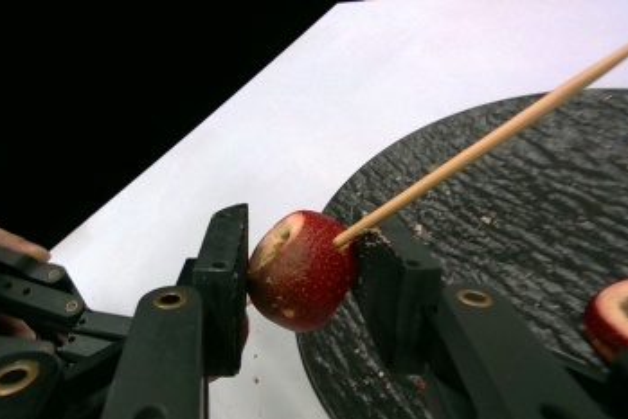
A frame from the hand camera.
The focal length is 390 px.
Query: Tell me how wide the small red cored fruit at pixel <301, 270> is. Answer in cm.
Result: 2.3cm
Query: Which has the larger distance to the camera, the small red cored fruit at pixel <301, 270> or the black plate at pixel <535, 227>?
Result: the black plate
